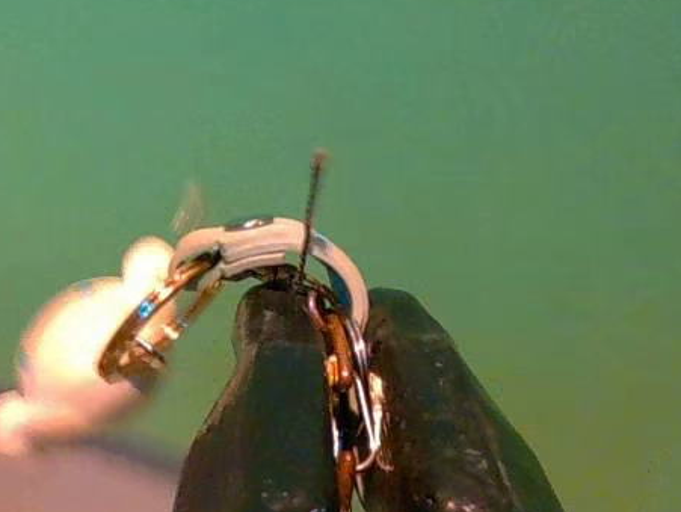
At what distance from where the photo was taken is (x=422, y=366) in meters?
0.07

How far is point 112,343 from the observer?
95mm

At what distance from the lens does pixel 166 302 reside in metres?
0.09

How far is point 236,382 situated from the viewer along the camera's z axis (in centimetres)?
6.8

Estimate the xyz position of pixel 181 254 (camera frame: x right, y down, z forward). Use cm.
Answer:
(-2.6, 0.0, 9.7)

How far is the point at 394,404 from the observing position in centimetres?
6.9

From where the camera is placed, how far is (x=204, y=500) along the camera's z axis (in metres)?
0.06

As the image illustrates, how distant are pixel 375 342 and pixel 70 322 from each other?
0.180ft

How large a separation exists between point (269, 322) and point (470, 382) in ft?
0.09

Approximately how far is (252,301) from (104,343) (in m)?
0.03

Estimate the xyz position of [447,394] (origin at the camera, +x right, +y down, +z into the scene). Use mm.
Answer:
(12, 15, 68)

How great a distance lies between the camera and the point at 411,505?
0.199ft

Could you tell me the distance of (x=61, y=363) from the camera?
3.90 inches

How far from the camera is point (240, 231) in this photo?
0.306ft

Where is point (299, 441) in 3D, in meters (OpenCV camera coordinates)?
(-0.004, 0.019, 0.061)

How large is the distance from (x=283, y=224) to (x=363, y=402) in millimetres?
32
